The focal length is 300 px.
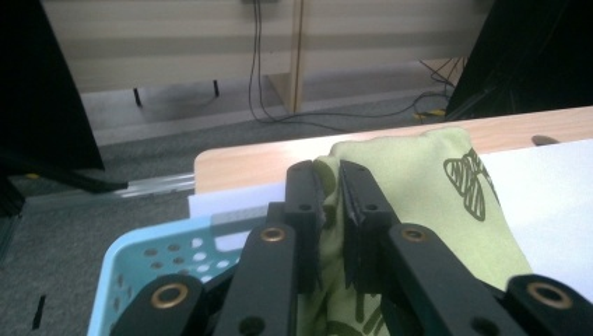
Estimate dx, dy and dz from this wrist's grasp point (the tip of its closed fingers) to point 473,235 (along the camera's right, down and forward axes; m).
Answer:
(0.071, 0.024, 0.024)

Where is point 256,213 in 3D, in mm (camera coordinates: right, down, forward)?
(-29, 33, 217)

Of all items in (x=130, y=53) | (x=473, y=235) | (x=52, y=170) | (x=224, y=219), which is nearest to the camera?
(x=473, y=235)

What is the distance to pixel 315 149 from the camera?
1.426ft

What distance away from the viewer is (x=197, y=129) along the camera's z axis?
4.831 ft

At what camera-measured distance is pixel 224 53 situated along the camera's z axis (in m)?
1.254

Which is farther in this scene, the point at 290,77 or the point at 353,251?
the point at 290,77

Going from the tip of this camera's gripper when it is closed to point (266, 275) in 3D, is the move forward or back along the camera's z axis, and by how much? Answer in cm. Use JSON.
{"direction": "back", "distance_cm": 5.5}

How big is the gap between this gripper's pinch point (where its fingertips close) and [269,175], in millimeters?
281

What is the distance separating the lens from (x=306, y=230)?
0.258 ft

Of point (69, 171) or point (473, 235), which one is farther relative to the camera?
point (69, 171)

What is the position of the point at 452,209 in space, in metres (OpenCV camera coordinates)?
(0.074, 0.020, 0.144)

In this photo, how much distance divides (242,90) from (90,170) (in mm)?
889

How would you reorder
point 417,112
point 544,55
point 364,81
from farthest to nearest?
point 364,81, point 417,112, point 544,55

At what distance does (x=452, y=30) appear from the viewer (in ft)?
5.159

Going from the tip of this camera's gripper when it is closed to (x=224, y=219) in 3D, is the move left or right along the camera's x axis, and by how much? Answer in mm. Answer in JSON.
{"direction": "left", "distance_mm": 60}

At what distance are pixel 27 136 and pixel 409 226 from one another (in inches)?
48.57

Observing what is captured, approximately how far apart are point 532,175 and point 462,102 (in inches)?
47.52

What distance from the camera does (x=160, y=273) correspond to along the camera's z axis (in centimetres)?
22.1

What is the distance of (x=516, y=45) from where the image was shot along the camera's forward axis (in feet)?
4.015

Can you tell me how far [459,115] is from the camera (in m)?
1.456

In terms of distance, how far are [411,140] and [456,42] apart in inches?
71.33

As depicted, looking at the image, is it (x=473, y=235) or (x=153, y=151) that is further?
(x=153, y=151)

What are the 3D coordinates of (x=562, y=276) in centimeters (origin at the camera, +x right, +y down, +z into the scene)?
(25.7, 10.5, 29.1)

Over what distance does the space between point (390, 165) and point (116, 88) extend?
4.441 feet

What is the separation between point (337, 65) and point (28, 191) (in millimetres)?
1397

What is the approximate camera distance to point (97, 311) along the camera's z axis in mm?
163
